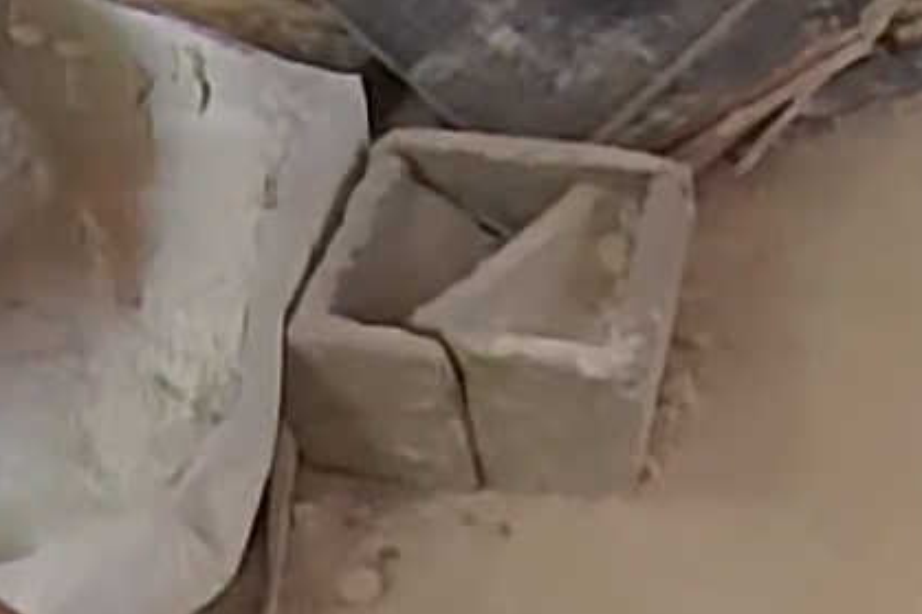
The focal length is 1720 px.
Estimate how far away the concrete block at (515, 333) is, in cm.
99.6
